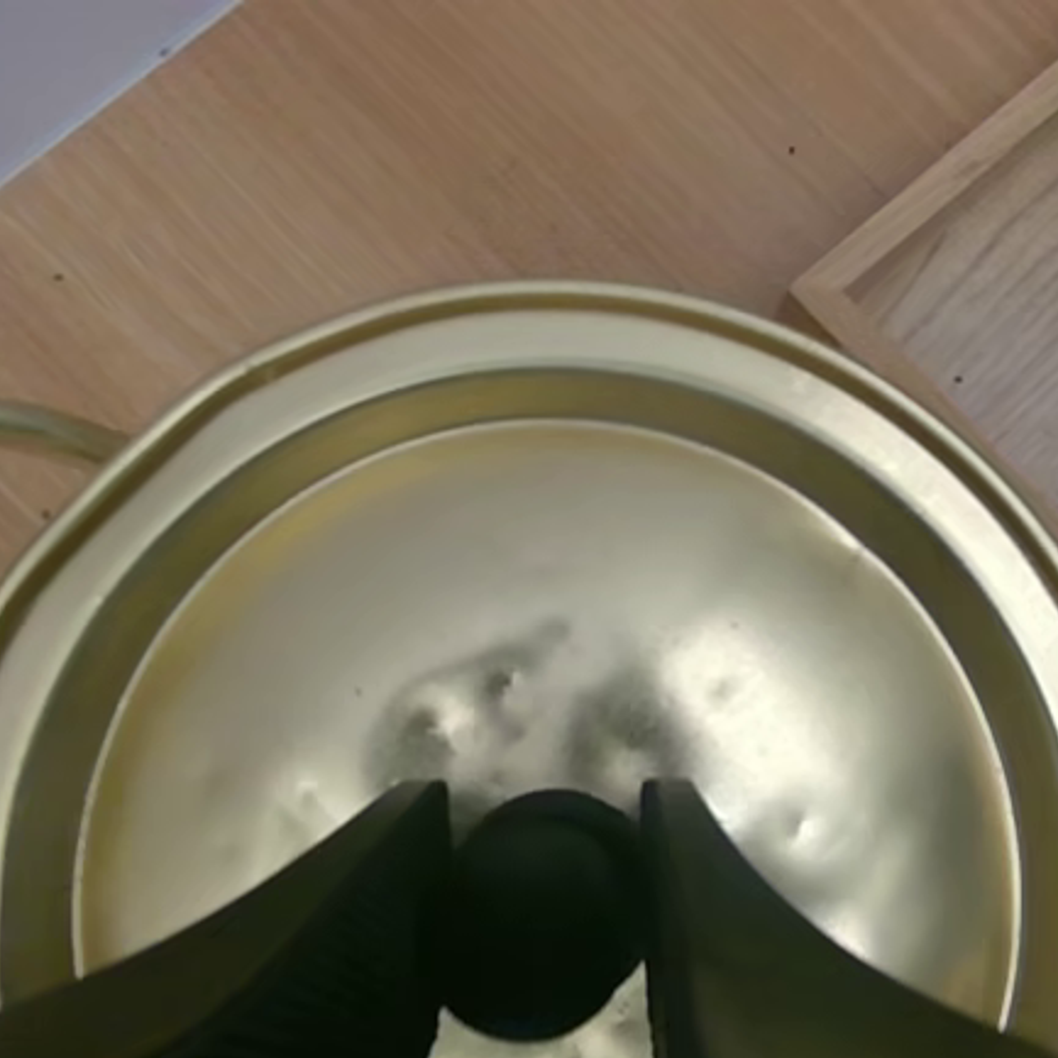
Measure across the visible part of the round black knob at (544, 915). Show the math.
Actual size ≈ 2.9 cm
Edge pixels: (544, 790), (544, 1039)
Size in pixels = 1039 - 790 = 249 px
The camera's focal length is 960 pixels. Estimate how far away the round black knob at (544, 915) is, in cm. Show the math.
Depth = focal length * actual size / size in pixels = 960 * 2.9 / 249 = 11.2 cm
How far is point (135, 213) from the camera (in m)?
0.22
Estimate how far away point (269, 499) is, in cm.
13.8
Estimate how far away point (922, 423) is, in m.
0.14
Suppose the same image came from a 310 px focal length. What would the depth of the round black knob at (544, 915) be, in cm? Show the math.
Depth = focal length * actual size / size in pixels = 310 * 2.9 / 249 = 3.6 cm
